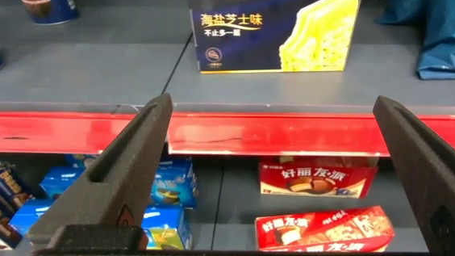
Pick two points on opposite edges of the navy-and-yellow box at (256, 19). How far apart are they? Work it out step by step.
Physical span: about 18.7 cm
Edge pixels: (191, 19), (355, 19)
Span in pixels = 355 - 191 = 164 px
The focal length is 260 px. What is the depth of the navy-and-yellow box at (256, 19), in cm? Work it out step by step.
Depth = focal length * physical span / span in pixels = 260 * 18.7 / 164 = 29.6 cm
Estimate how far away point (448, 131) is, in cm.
27.8
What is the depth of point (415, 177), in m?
0.092
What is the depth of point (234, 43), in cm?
30.4
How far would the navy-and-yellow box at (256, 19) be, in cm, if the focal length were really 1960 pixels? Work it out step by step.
Depth = focal length * physical span / span in pixels = 1960 * 18.7 / 164 = 223.5 cm
